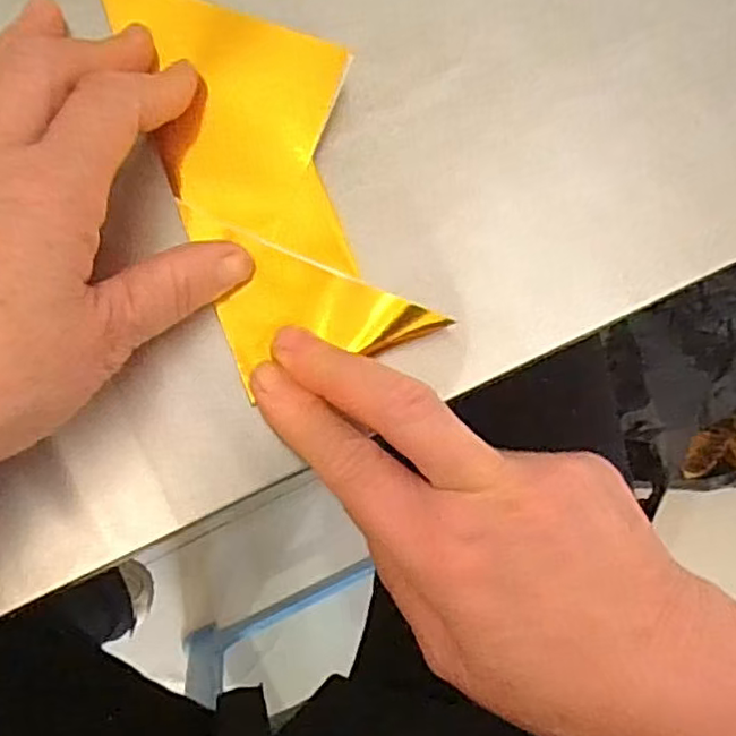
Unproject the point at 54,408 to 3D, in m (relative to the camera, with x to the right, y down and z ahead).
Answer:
(-0.086, 0.011, 0.195)

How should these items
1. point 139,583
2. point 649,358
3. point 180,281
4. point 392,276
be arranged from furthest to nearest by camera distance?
point 649,358 > point 139,583 > point 392,276 > point 180,281

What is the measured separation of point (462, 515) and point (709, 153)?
6.43 inches

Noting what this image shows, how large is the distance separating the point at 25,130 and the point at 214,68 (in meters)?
0.075

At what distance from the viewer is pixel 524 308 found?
0.855ft

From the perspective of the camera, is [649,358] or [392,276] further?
[649,358]

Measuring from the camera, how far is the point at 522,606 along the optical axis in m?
0.203

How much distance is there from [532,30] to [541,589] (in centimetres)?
19.5

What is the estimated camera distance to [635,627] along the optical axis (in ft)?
0.667

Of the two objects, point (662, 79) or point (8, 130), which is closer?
point (8, 130)

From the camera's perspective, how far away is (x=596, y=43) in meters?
0.276

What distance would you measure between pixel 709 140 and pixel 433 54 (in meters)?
0.102

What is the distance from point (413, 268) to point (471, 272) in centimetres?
2.0

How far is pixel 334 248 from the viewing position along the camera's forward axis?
0.847 ft

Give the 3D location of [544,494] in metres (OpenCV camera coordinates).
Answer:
(0.050, 0.037, 0.211)

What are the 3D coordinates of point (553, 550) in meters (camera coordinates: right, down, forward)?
(0.052, 0.052, 0.206)

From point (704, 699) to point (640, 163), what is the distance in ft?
0.584

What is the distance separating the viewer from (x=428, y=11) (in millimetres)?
277

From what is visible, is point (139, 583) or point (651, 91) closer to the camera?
point (651, 91)

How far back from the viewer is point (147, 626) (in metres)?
0.902

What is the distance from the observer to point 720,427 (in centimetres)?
98.1

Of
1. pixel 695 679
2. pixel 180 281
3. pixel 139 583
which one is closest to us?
pixel 695 679

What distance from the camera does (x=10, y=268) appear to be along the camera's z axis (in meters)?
0.188
